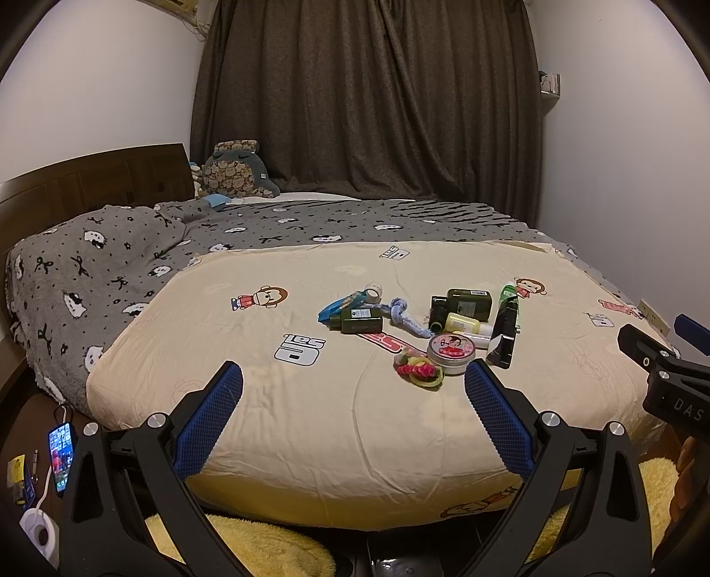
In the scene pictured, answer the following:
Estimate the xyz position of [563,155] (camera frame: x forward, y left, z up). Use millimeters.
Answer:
(1365, -1489, 938)

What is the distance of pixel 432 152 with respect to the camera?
1526mm

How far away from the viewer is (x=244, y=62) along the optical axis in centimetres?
134.0

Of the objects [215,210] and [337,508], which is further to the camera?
[215,210]

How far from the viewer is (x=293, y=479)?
245 mm

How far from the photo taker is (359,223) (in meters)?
1.002

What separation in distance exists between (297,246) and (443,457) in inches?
26.08

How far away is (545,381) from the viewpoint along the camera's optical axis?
30.0cm

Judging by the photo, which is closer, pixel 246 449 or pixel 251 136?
pixel 246 449

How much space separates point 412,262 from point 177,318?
1.816 feet

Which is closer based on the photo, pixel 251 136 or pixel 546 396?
pixel 546 396

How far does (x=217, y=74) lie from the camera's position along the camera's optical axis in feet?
4.492

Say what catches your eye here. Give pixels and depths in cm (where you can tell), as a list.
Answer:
- plush toy [235,171]: 155.8 cm
- grey patterned blanket [111,275]
- green tube [508,295]
- black flat packet [503,337]: 34.2 cm
- phone [61,457]
- cream bedspread [310,426]: 28.0 cm

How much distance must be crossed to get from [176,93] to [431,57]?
5.766 feet

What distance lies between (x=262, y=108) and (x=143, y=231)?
1.284 m

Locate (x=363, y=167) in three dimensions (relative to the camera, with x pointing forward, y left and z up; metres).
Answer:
(1.617, -0.052, 0.752)

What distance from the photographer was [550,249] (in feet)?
2.406

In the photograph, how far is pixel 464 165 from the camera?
1.674 metres
